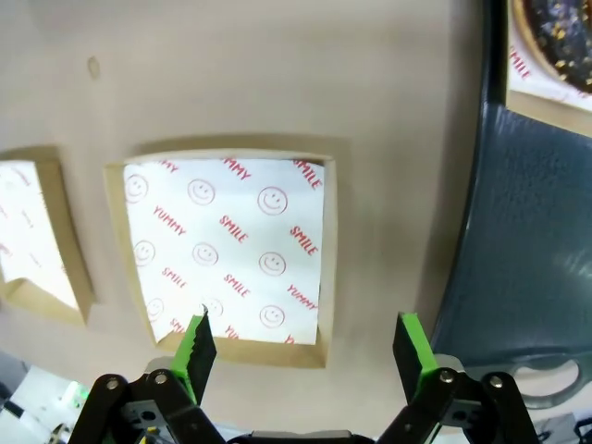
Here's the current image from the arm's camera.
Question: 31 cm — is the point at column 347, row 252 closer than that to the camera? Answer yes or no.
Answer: Yes

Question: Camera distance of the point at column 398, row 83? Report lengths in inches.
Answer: The camera is 6 in from the point at column 398, row 83.

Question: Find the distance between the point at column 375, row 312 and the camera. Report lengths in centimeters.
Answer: Around 22 cm.

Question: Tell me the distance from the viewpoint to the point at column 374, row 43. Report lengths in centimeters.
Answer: Depth: 15 cm.

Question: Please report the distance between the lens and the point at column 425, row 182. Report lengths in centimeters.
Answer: The depth is 18 cm.

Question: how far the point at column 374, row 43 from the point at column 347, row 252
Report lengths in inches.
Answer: roughly 5 in

